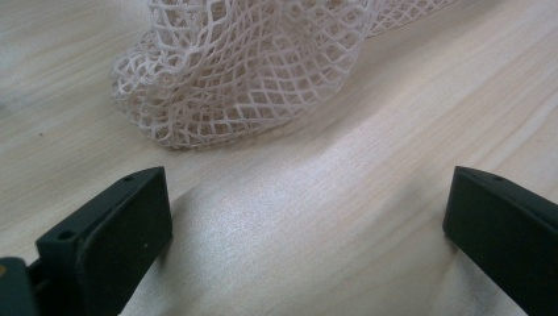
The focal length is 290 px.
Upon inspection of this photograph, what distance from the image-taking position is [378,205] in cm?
10.3

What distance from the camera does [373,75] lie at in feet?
0.429

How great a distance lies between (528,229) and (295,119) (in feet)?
0.266

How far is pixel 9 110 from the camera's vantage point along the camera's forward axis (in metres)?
0.123

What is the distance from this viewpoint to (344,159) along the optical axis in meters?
0.112

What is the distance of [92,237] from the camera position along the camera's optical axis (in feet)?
0.180

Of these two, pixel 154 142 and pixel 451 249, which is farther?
pixel 154 142

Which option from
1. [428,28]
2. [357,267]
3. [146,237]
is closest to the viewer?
[146,237]

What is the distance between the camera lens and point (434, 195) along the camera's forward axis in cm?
10.5

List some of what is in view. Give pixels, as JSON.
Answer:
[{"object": "pale mesh bag", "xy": [243, 72]}]

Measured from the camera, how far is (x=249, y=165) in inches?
4.35

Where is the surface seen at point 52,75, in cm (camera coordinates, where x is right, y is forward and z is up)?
(-10.5, 13.2, 3.8)

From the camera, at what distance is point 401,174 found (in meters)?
0.109

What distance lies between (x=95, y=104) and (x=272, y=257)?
3.98 inches

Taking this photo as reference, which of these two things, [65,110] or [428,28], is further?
[428,28]

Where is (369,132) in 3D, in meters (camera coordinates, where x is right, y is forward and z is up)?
(0.037, 0.117, 0.011)

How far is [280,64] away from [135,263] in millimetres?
80

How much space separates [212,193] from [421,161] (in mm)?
81
